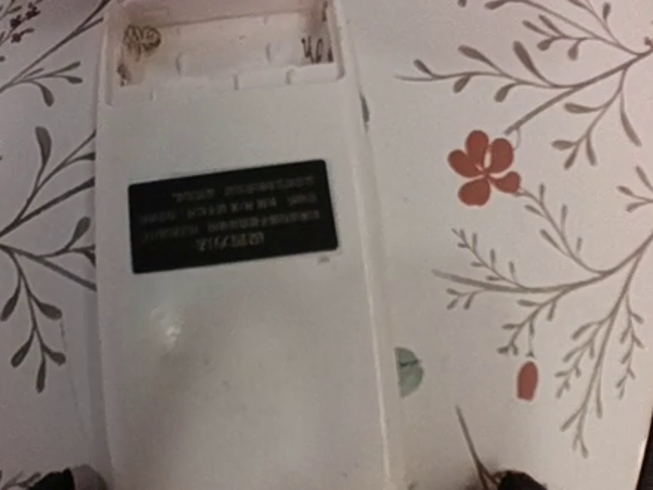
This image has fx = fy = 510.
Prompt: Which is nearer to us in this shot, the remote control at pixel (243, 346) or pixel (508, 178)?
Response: the remote control at pixel (243, 346)

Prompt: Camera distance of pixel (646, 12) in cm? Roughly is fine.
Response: 13 centimeters

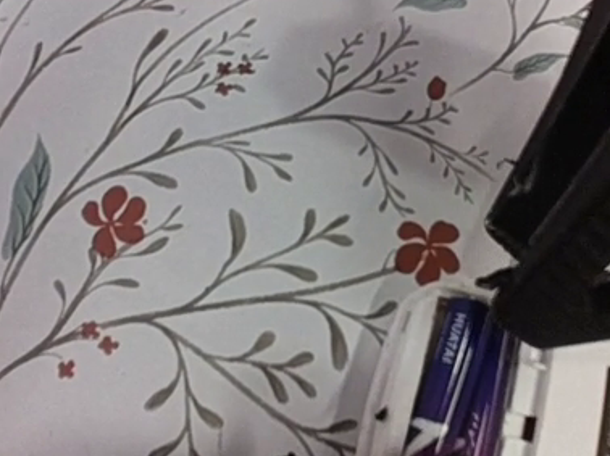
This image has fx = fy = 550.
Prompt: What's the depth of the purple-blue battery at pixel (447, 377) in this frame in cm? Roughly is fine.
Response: 10 centimeters

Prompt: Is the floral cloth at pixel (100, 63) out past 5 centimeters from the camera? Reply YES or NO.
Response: YES

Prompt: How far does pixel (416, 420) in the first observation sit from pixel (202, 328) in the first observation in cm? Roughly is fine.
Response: 5 centimeters

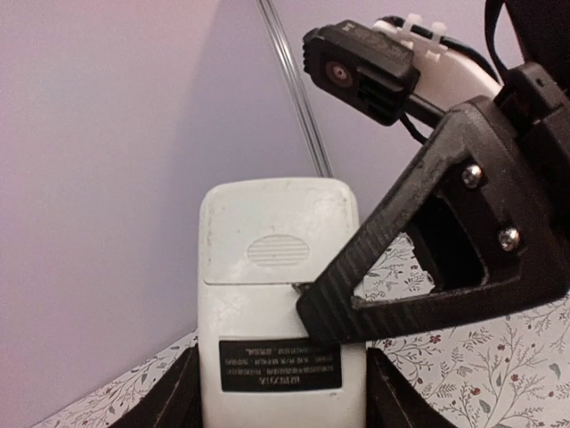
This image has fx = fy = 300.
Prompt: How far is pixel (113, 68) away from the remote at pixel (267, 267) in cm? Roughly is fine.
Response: 64 centimeters

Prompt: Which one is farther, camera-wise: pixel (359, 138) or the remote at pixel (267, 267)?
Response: pixel (359, 138)

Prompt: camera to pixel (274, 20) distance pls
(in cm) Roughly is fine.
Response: 74 centimeters

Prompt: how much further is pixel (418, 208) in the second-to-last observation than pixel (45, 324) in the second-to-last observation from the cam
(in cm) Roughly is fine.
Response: 3 centimeters

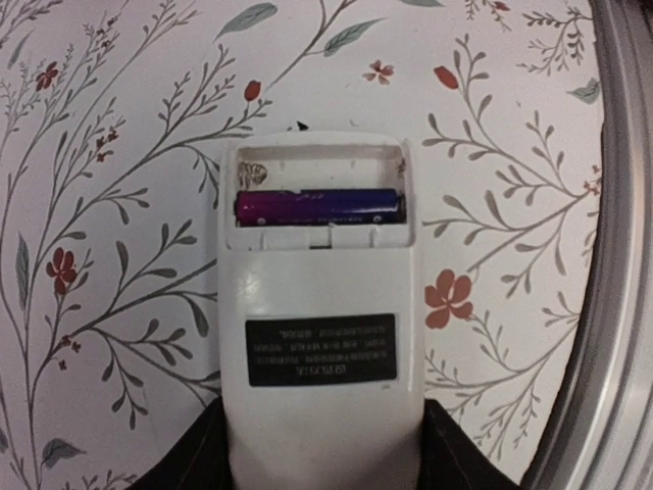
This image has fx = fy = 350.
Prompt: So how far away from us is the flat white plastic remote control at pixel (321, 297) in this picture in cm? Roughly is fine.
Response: 8 centimeters

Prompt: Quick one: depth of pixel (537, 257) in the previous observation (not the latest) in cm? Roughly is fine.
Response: 6 centimeters

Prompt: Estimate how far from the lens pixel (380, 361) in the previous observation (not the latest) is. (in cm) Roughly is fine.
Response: 8 centimeters

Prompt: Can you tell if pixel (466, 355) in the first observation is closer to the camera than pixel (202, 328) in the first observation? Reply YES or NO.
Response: NO

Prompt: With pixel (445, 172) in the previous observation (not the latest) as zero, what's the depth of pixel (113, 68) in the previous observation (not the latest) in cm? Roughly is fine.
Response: 45 centimeters

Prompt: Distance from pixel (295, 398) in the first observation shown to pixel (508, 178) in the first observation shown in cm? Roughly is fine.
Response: 7 centimeters

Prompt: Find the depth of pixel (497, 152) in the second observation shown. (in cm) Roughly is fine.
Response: 15 centimeters

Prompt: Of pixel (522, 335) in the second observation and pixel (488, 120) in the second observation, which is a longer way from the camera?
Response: pixel (488, 120) in the second observation

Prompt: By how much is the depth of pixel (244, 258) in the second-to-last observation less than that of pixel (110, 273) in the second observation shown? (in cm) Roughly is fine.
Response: 2 centimeters

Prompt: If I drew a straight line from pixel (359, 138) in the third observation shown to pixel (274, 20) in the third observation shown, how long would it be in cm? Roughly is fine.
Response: 41 centimeters

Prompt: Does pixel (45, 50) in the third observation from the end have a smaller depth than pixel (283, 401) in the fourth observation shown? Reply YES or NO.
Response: NO

